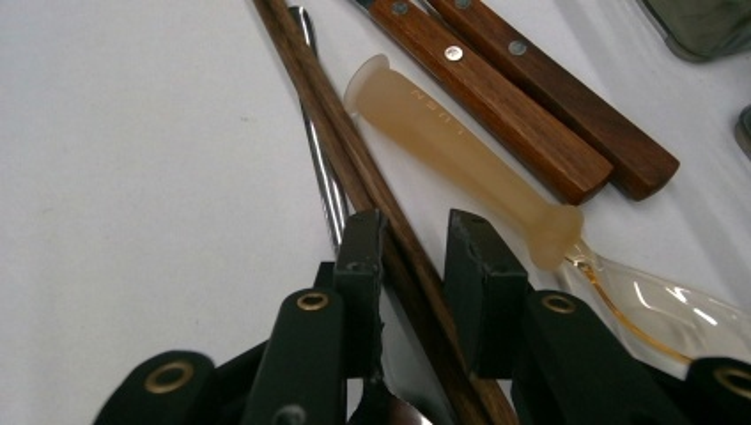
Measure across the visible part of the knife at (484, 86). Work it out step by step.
True size: about 1.4 cm
Endpoints: (467, 107), (497, 72)
Size in the image = sqrt((497 - 467)^2 + (107 - 72)^2) = 46 px
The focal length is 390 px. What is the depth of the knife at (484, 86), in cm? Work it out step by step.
Distance from the camera = focal length * true size / size in the image = 390 * 1.4 / 46 = 11.9 cm
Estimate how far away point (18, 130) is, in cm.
12.7
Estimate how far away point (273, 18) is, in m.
0.14
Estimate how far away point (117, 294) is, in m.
0.11
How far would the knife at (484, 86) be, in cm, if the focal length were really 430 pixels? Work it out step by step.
Distance from the camera = focal length * true size / size in the image = 430 * 1.4 / 46 = 13.1 cm
